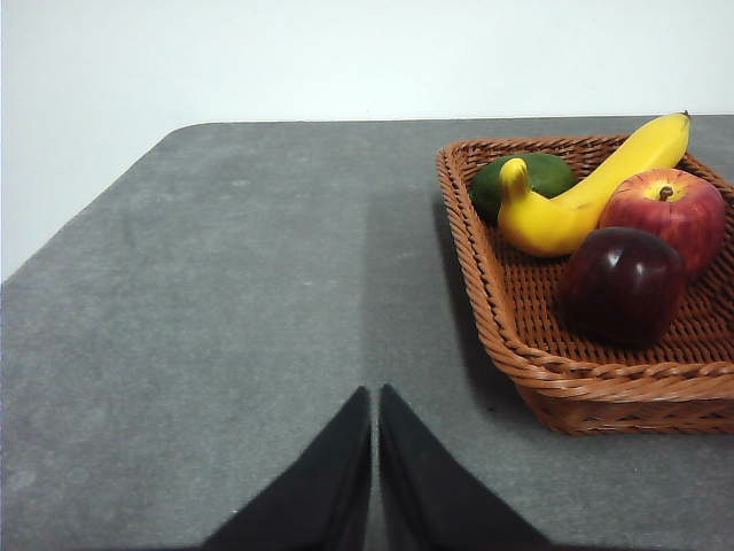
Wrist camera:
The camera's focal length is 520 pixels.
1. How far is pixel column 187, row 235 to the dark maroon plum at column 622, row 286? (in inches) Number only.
13.2
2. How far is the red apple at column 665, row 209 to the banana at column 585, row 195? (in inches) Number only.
2.6
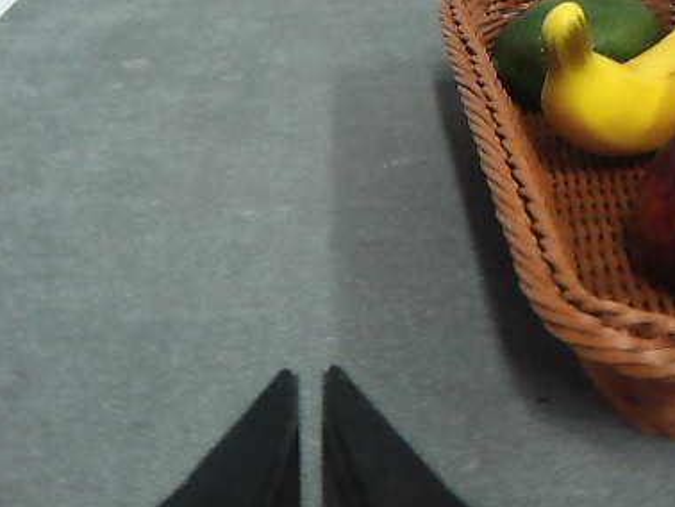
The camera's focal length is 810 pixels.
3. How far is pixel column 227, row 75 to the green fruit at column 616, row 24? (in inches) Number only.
9.2
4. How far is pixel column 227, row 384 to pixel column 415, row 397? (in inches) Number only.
2.6
